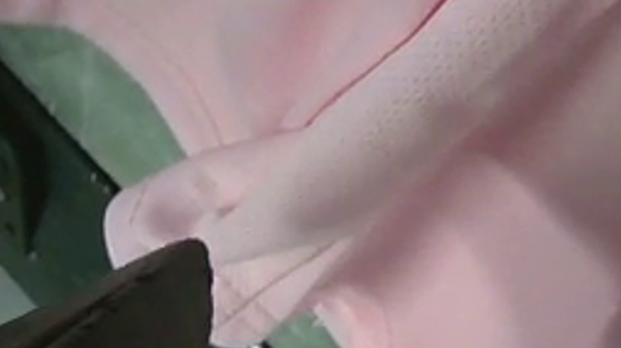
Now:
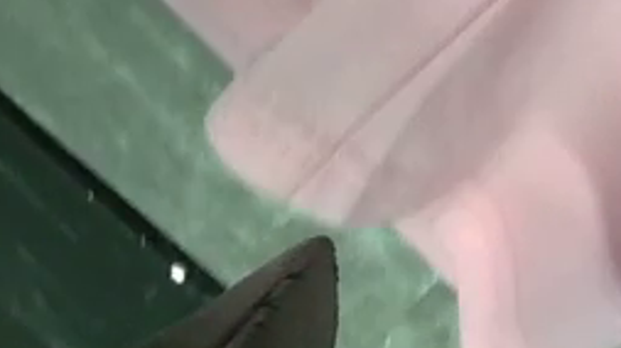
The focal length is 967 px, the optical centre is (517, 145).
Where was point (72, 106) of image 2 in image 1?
hidden
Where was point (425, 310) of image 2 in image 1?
out of view
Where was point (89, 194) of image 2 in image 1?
hidden
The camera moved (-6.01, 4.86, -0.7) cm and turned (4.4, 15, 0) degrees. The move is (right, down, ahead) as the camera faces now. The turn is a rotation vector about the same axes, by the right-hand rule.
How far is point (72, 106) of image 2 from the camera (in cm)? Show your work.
In image 1: hidden, so can't triangulate
Depth by eye: about 26.0 cm
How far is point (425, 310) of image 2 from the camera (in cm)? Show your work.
In image 1: out of view, so can't triangulate
Depth by eye: about 23.2 cm
